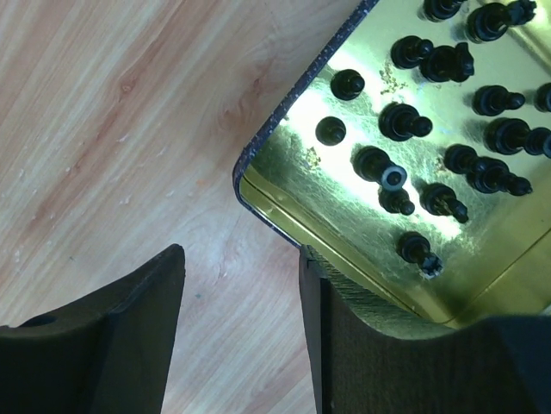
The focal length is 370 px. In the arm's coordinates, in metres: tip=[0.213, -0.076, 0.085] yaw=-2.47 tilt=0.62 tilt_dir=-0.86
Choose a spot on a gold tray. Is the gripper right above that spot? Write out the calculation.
Gold tray: at (534, 239)
Spot straight below the gripper: (249, 207)
Gap right in the image ≈ 0.169 m
Gap up in the image ≈ -0.018 m
Image right, in the arm's axes = (cos(yaw), sin(yaw)) = (cos(-2.47), sin(-2.47)) = (-0.783, -0.622)
Image up, in the arm's axes = (-sin(yaw), cos(yaw)) = (0.622, -0.783)
Move = gap right · image right + gap up · image up = 0.169 · (-0.783, -0.622) + (-0.018) · (0.622, -0.783) = (-0.144, -0.091) m
Goal = tip + move = (0.213, -0.076) + (-0.144, -0.091) = (0.069, -0.167) m
Distance to move = √((-0.144)² + (-0.091)²) = 0.170 m
Lined up (within 0.02 m)? 0.170 ≥ 0.02, so no
